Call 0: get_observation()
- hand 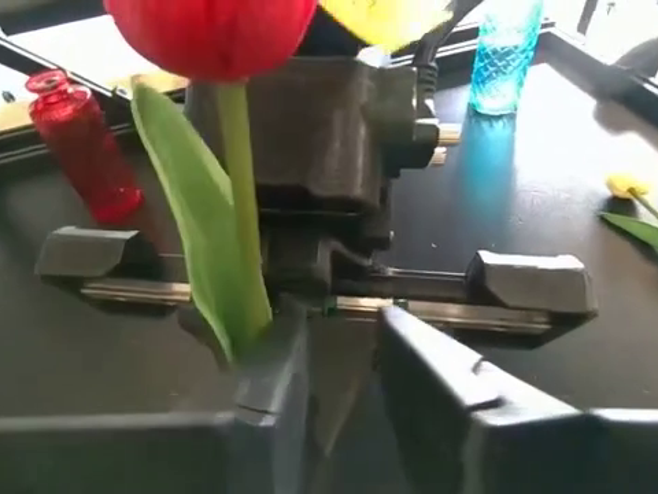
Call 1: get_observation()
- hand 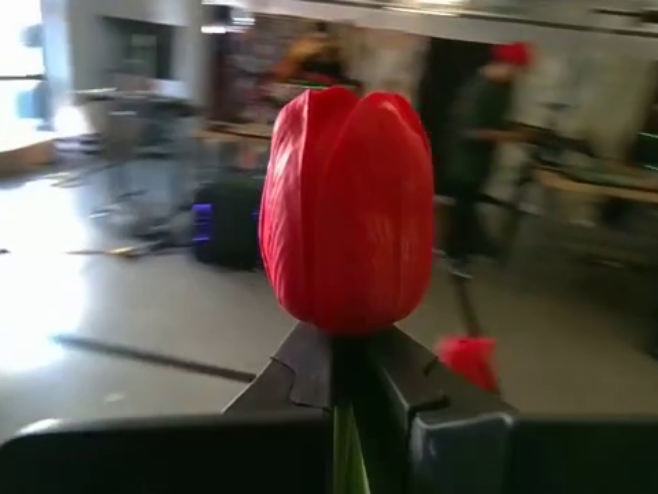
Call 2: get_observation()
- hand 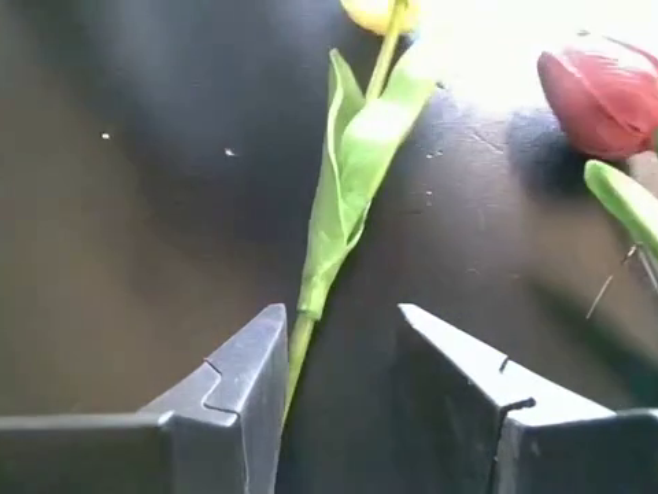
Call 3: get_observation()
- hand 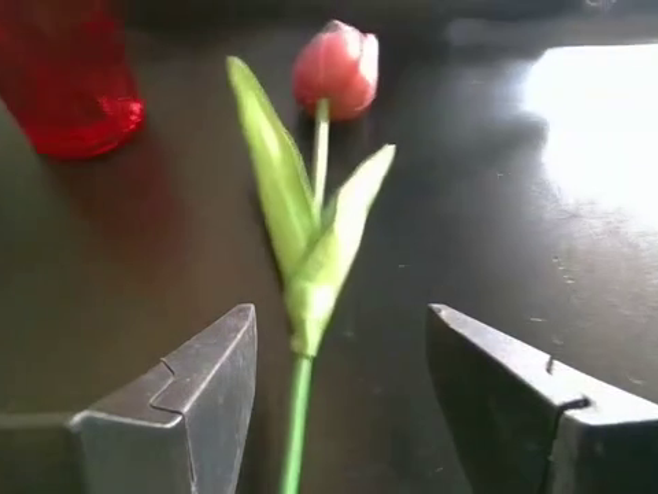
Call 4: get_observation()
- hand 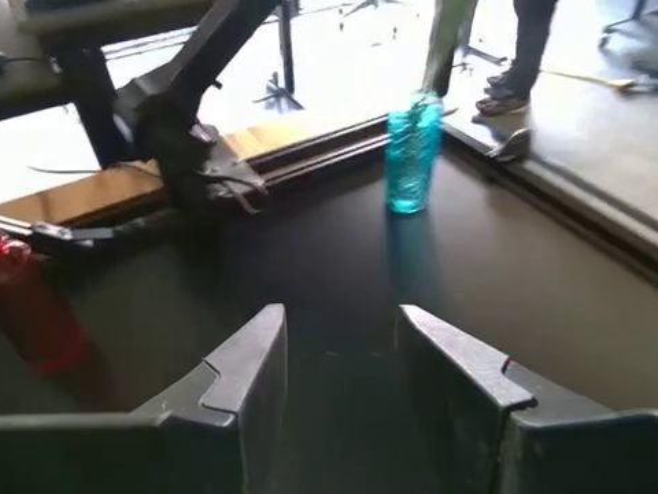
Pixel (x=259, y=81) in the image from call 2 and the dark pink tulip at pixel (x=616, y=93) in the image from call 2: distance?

112 mm

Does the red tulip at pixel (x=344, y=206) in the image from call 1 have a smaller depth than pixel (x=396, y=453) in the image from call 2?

yes

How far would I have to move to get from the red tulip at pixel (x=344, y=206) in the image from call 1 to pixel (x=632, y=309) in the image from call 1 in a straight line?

3787 mm

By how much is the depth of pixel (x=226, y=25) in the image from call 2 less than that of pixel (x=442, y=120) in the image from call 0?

314 mm

